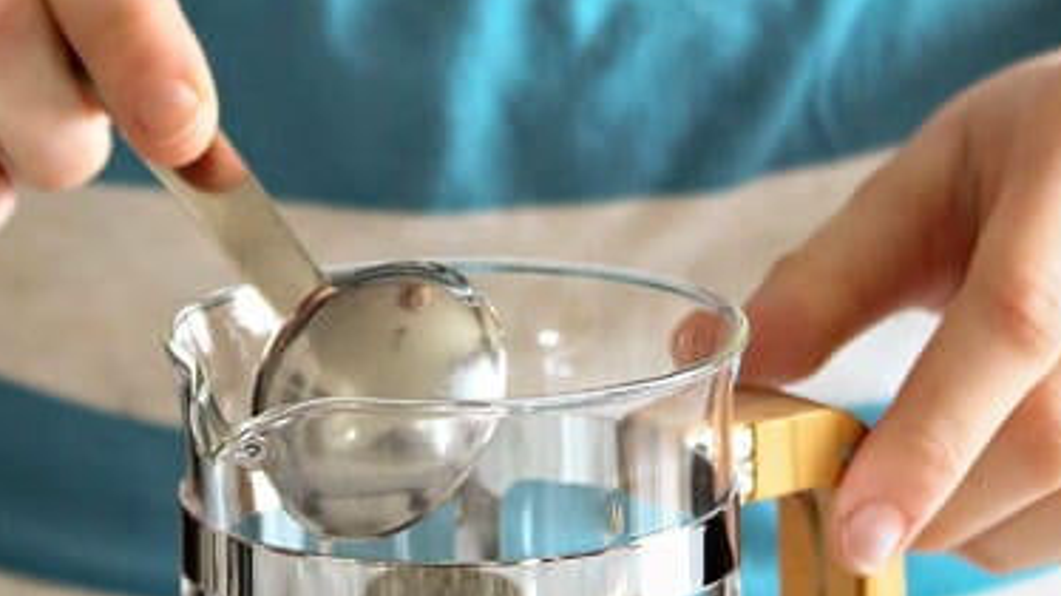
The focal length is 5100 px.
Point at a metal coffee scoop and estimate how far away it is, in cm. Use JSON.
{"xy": [353, 361], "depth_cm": 83.4}
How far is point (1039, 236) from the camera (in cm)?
86.4
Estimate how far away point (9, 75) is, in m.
0.870
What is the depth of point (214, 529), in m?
0.824
